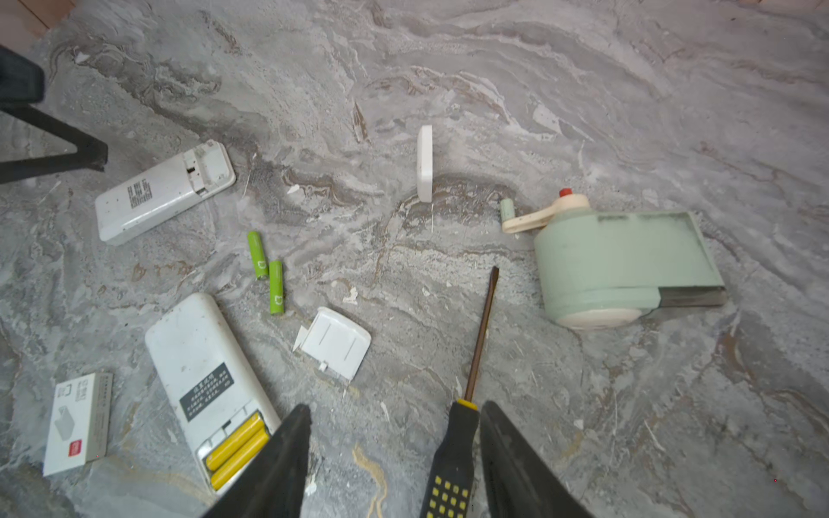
- Hit the remote control sideways toward the farthest side edge of the frame. Which way is that, left or right?
= right
- If this picture were projected onto a translucent screen, which side would the remote control be on for someone watching from behind it: left or right?
= right
